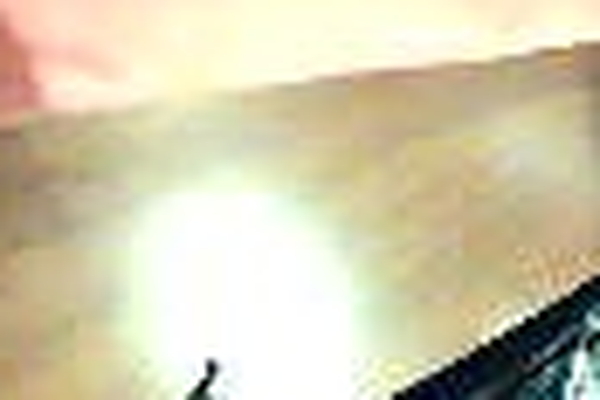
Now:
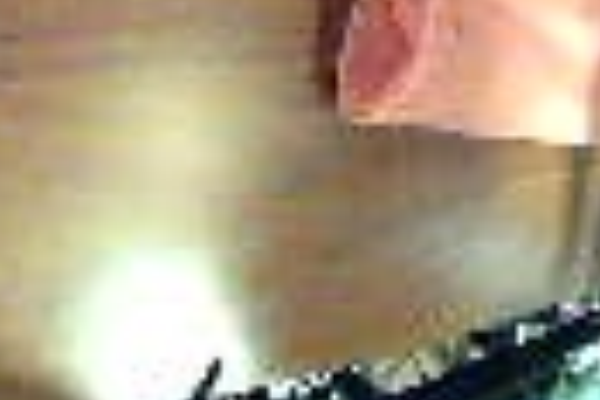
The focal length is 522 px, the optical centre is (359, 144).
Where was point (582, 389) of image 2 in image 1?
out of view
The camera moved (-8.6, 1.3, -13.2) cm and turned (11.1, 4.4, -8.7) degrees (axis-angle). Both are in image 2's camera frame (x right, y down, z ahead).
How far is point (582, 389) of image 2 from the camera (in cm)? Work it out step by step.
Same point in image 1: out of view, so can't triangulate
Depth ~ 50.7 cm
